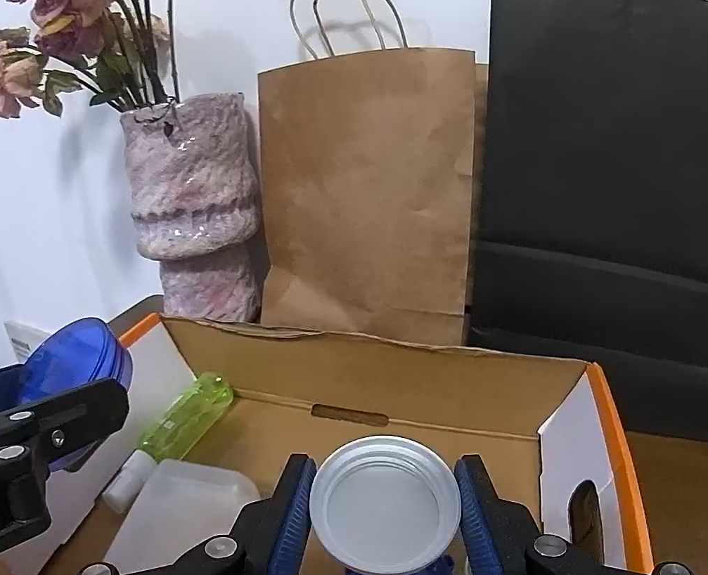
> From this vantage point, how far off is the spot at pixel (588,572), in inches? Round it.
2 in
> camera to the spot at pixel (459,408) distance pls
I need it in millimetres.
274 mm
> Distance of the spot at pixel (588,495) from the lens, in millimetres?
170 mm
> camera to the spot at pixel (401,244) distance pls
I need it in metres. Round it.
0.34 m
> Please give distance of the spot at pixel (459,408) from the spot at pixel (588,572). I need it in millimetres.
225 mm
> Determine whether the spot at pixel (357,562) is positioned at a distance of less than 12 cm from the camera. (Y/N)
Y
